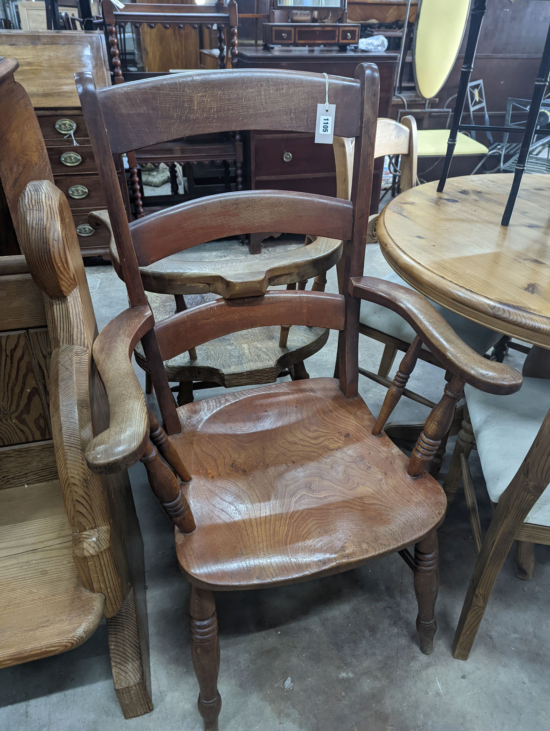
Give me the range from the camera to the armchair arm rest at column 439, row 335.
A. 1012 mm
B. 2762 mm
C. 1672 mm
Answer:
A
